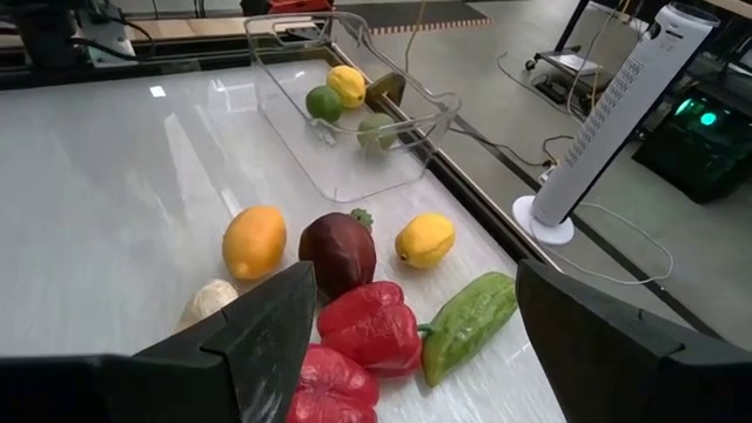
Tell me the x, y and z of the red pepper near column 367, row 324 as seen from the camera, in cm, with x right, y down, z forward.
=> (-1.1, 8.3, 28.5)
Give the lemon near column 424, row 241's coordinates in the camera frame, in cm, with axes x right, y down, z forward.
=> (4.3, 2.7, 37.4)
